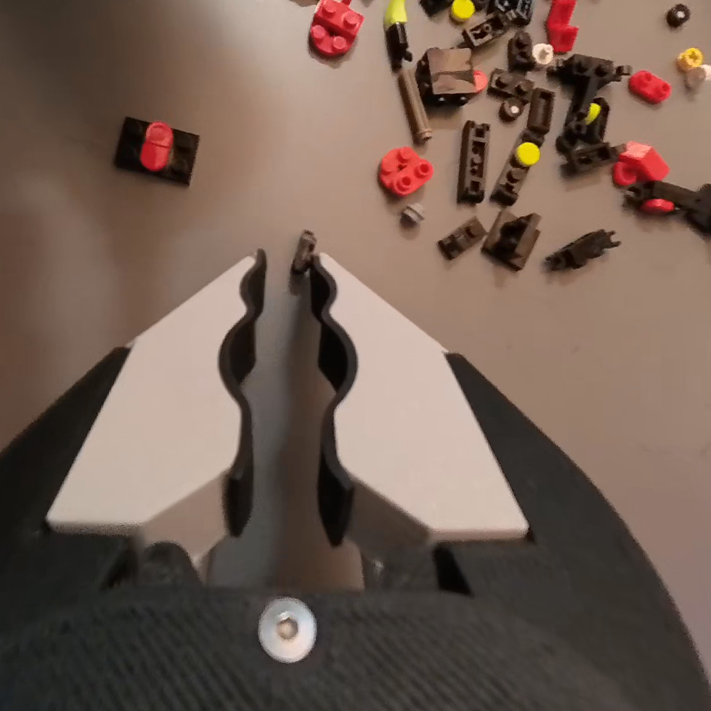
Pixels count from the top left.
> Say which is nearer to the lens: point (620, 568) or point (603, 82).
Point (620, 568)
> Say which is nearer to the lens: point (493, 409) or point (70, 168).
Point (493, 409)
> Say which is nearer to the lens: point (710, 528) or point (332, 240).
Point (332, 240)
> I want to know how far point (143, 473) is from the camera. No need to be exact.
Roughly 3 inches
